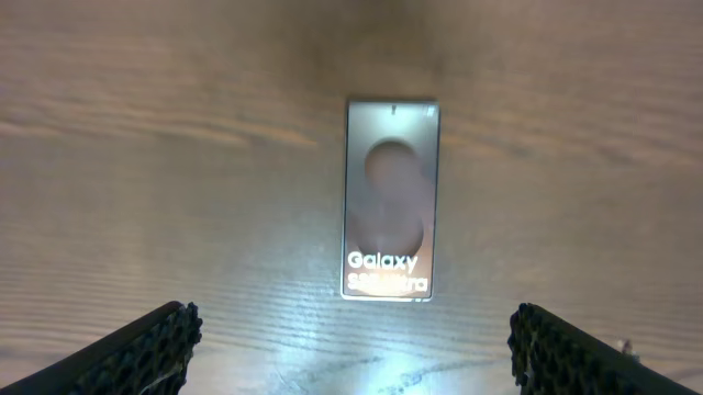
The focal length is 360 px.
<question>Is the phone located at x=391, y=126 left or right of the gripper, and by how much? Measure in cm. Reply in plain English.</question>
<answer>The left-right offset of the phone located at x=391, y=126 with respect to the end effector is 3.2cm to the right.</answer>
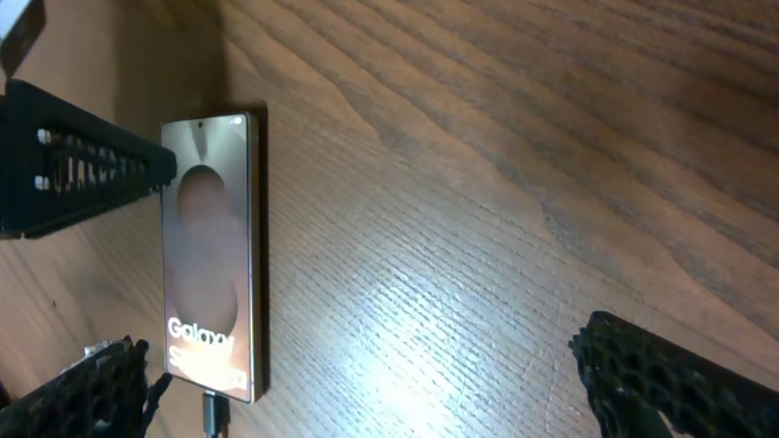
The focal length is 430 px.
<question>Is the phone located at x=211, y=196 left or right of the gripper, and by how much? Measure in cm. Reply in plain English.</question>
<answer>The left-right offset of the phone located at x=211, y=196 with respect to the end effector is 7.8cm to the left.</answer>
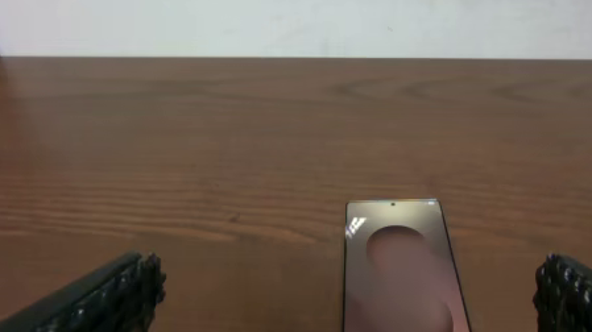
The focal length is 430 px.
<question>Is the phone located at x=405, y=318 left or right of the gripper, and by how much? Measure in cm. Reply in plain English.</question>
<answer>The left-right offset of the phone located at x=405, y=318 with respect to the end effector is 3.6cm to the right.</answer>
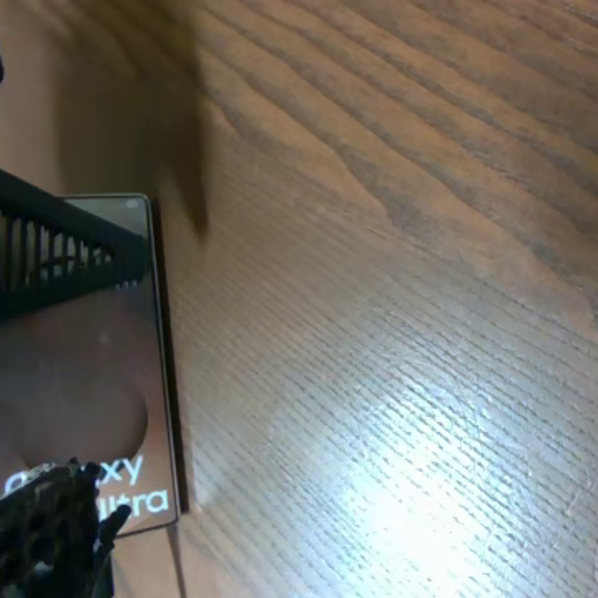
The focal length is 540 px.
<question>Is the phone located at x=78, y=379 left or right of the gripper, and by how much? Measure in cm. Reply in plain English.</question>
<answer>The left-right offset of the phone located at x=78, y=379 with respect to the end effector is 12.6cm to the left.</answer>
